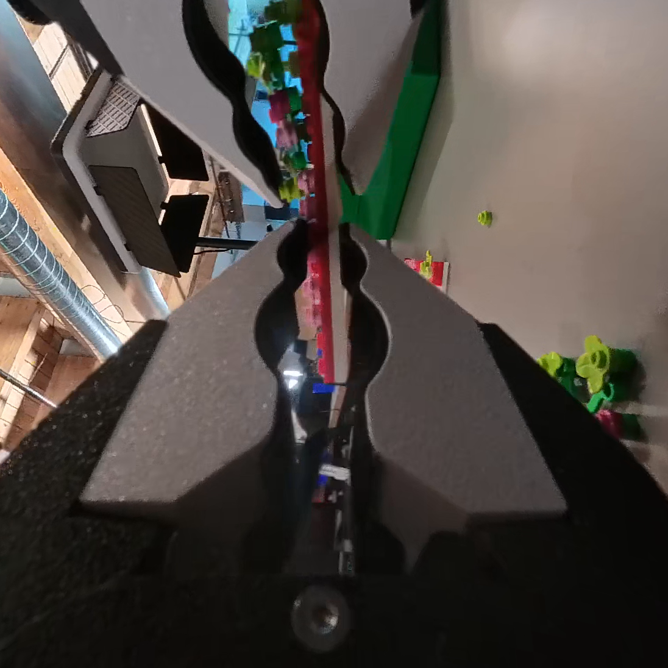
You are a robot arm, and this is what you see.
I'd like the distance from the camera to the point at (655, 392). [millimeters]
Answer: About 120 millimeters from the camera.
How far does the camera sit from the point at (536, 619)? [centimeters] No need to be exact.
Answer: Somewhere near 5 centimeters.
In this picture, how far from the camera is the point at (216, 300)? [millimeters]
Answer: Estimated at 100 millimeters.
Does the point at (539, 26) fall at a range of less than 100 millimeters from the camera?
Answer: no
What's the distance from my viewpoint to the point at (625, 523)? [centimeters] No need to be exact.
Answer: The camera is 7 centimeters from the point at (625, 523).
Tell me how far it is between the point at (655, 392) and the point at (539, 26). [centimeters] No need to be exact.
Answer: Approximately 16 centimeters.
